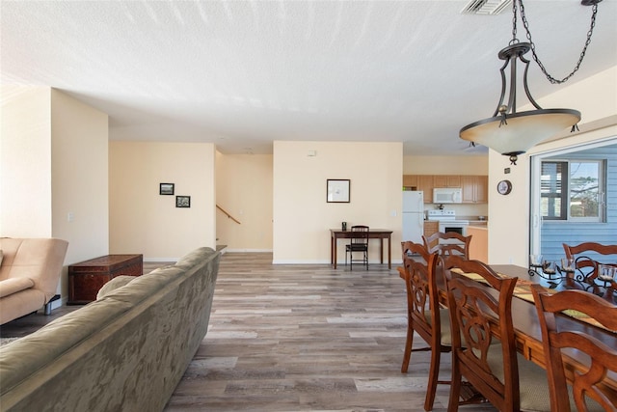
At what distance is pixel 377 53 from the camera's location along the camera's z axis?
2.43 metres

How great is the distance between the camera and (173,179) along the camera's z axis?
601 cm

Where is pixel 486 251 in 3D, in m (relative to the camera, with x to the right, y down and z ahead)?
(3.39, 0.86, 5.18)

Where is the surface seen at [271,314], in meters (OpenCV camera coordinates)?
(-0.44, 1.27, 3.20)

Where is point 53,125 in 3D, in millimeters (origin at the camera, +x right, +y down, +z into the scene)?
(-3020, -948, 3219)

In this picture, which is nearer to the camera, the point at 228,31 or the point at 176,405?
the point at 176,405

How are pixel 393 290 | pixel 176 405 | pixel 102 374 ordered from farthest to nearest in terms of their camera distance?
pixel 393 290 → pixel 176 405 → pixel 102 374

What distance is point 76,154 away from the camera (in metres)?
3.55

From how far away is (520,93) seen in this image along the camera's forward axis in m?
3.33

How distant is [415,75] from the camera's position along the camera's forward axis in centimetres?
284

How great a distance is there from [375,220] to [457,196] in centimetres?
272

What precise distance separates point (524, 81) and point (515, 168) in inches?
124

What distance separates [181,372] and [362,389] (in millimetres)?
1286

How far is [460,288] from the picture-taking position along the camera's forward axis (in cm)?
136

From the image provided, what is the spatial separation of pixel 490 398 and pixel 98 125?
5.18 m

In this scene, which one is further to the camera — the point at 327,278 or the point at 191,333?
the point at 327,278

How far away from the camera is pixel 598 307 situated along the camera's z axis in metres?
0.77

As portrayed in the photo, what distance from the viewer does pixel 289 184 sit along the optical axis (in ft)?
19.2

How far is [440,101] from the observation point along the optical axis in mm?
3551

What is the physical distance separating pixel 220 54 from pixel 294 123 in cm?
218

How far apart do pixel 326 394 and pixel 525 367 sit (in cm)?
119

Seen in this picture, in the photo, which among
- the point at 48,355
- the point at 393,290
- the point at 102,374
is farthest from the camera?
the point at 393,290

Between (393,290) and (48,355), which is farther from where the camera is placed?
(393,290)
